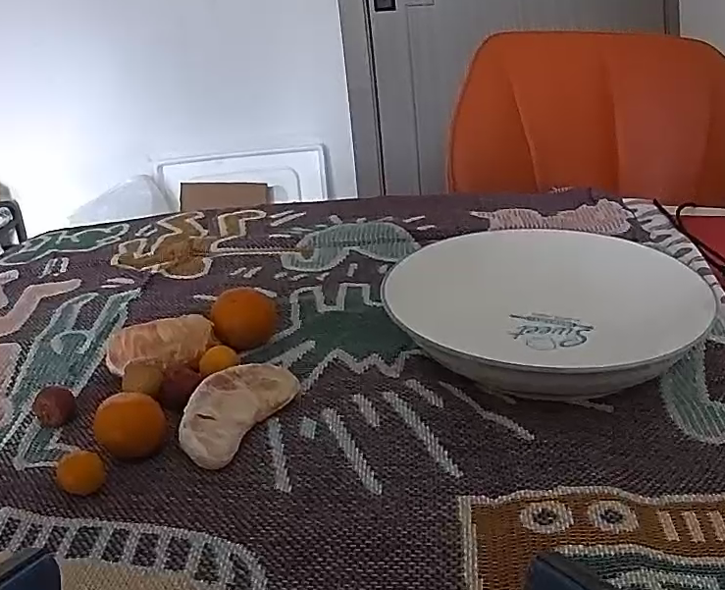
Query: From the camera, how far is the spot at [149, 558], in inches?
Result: 11.6 inches.
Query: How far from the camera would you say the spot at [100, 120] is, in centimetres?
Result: 192.8 centimetres.
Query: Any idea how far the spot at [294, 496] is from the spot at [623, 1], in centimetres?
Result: 180.2 centimetres.
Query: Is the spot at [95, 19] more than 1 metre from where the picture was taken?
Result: Yes.
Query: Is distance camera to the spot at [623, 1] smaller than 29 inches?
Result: No.
